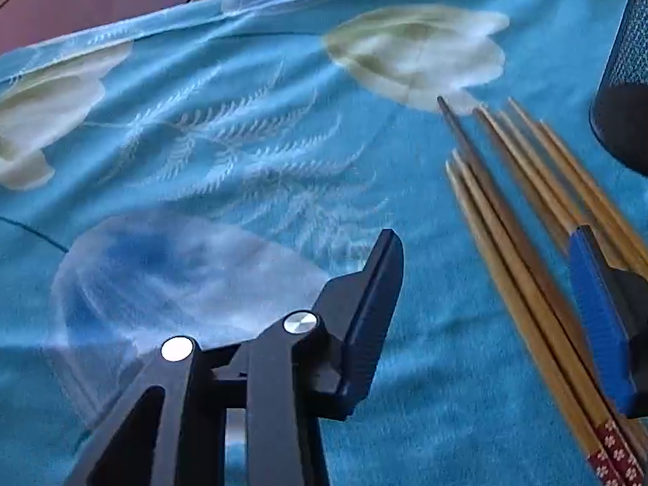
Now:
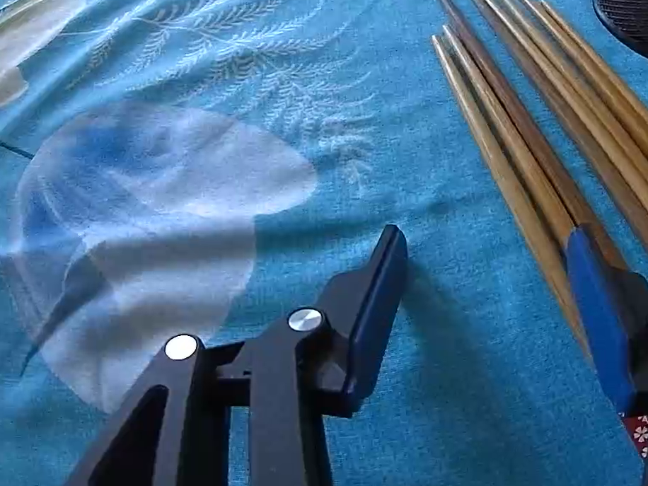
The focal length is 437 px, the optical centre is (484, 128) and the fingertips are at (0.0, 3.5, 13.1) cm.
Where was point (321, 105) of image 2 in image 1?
[346, 230]
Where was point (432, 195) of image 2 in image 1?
[448, 316]
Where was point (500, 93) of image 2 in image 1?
[504, 220]
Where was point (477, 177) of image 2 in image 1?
[487, 299]
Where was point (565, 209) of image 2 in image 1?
[562, 330]
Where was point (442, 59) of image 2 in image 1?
[453, 184]
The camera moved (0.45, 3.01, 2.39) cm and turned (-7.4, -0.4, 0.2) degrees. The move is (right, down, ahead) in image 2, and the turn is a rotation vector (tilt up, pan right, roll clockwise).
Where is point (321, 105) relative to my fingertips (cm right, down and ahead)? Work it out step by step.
Same point in image 1: (346, 230)
Lens distortion: too large to triangulate
Depth ~ 16.0 cm
Right of the camera ~ -6.3 cm
Down from the camera ~ -0.9 cm
From the fingertips = (right, down, depth) - fingertips = (-6.3, -0.9, 16.0) - (0.0, 3.5, 13.1) = (-6.3, -4.4, 2.9) cm
Between the fingers? no
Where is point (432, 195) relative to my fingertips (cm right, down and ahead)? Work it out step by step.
Same point in image 1: (448, 316)
Lens distortion: too large to triangulate
Depth ~ 14.2 cm
Right of the camera = (x - centre x) * depth / focal length = (432 - 484) * 14.2 / 437 = -1.7 cm
Down from the camera = (y - centre y) * depth / focal length = (195 - 128) * 14.2 / 437 = 2.2 cm
From the fingertips = (right, down, depth) - fingertips = (-1.7, 2.2, 14.2) - (0.0, 3.5, 13.1) = (-1.7, -1.3, 1.1) cm
Between the fingers? maybe
